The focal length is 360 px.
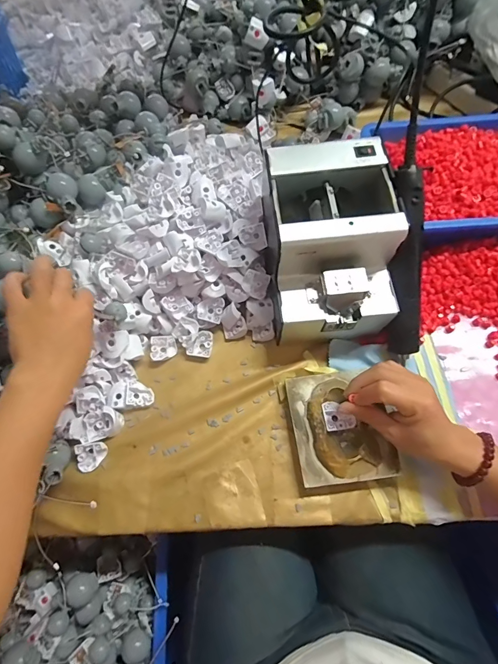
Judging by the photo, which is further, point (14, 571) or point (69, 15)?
point (69, 15)

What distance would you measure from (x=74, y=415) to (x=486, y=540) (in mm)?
727

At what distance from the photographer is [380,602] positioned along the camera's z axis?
0.429 metres

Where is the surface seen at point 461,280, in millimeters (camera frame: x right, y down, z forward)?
(265, -65, 475)

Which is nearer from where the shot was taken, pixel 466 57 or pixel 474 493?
pixel 474 493

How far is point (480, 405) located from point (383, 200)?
262 mm

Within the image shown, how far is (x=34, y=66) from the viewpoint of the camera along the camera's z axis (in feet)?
2.165

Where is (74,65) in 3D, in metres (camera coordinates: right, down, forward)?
(-0.311, -0.472, 0.620)

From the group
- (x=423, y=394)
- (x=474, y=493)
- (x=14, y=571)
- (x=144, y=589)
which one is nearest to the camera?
(x=14, y=571)

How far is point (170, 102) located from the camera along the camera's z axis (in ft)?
1.969

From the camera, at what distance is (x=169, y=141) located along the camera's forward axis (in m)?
0.497

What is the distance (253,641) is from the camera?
0.407m

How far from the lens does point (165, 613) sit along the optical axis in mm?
491

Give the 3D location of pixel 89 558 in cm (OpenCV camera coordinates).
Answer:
(-22.2, 31.2, 49.6)

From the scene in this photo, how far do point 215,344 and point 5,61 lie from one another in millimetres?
649

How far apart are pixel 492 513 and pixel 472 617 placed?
15.3cm

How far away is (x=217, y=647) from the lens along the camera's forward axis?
0.411 m

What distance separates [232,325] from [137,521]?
245mm

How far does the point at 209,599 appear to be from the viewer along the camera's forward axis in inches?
16.95

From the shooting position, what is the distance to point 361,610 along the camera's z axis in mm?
438

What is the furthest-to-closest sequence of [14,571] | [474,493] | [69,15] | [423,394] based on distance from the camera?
[69,15], [474,493], [423,394], [14,571]

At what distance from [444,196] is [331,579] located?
497 millimetres

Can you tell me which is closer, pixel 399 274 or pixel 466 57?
pixel 399 274
